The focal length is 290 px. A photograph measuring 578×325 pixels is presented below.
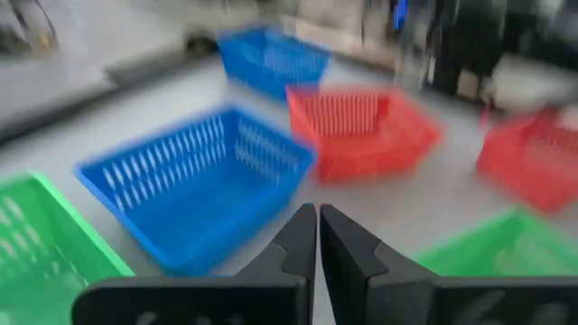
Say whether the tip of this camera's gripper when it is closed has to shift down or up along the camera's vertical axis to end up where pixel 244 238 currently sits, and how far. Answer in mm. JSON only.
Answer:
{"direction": "down", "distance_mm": 41}

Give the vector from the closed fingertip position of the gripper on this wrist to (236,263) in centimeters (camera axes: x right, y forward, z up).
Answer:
(-5.3, 11.6, -5.7)

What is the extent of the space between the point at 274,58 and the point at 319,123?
0.199 metres

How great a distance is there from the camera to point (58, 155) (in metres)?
0.281

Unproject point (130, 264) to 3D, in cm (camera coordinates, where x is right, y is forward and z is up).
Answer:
(-11.8, 21.2, -7.2)

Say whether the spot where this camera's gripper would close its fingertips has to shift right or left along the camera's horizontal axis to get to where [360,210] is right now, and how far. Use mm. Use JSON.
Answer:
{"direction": "right", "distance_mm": 58}

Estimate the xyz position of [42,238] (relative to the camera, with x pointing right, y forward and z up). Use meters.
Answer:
(-0.178, 0.207, -0.053)

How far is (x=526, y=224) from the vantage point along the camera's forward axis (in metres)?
0.229

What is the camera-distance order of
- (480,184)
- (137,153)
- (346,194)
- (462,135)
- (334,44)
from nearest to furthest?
(137,153)
(346,194)
(480,184)
(462,135)
(334,44)

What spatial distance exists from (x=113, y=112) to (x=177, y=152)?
0.146m

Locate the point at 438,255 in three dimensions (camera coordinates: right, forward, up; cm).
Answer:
(9.7, 19.3, -6.0)

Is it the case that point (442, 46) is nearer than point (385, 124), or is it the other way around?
point (385, 124)

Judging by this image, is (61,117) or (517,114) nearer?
(61,117)

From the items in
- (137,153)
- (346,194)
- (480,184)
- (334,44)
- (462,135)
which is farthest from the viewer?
(334,44)

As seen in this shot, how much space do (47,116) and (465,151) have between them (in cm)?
51.6

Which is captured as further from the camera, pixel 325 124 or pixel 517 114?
pixel 517 114

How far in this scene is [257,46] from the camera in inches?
20.17

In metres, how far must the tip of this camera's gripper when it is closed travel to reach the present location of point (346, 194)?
0.199

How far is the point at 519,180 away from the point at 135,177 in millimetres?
401

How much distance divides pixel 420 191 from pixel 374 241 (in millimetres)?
277

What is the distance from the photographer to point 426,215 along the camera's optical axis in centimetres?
29.7

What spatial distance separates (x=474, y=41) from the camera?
0.454 meters

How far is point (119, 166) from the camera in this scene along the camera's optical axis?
0.226 m

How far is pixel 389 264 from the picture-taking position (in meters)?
0.063

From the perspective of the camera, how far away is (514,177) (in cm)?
33.6

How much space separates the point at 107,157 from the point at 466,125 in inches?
19.01

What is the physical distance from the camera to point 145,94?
0.387 meters
